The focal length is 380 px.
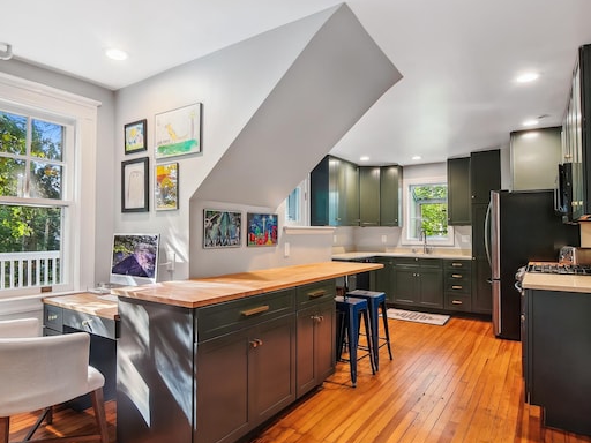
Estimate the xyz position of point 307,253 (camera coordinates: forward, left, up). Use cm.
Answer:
(387, -11, -32)

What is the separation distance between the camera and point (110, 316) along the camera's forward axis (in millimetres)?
2078

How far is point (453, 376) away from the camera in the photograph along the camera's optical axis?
3.33 meters

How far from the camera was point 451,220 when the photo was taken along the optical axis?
19.3 ft

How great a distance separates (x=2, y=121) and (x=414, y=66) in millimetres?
2960

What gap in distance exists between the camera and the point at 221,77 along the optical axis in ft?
8.22

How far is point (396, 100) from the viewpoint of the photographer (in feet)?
11.6

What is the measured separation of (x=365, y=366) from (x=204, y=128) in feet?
8.21

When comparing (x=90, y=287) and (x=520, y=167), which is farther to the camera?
(x=520, y=167)

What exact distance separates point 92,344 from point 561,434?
10.1ft

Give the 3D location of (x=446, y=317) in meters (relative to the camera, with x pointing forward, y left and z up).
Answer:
(5.53, -2.12, -1.37)

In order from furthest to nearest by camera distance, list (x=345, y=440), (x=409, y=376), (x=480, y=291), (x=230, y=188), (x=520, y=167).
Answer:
(x=480, y=291)
(x=520, y=167)
(x=409, y=376)
(x=230, y=188)
(x=345, y=440)

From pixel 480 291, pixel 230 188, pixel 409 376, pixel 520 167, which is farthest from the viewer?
pixel 480 291

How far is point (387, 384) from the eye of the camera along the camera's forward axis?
3.09m

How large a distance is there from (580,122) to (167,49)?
2.75 metres

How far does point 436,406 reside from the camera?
2749 millimetres

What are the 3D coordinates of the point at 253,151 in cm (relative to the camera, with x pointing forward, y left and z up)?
(266, 30, 49)

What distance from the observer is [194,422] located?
70.2 inches

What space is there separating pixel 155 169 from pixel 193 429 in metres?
1.81

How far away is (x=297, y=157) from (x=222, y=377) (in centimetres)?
181

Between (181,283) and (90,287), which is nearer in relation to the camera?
(181,283)

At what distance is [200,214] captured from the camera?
8.75ft

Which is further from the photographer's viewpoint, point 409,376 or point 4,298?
point 409,376
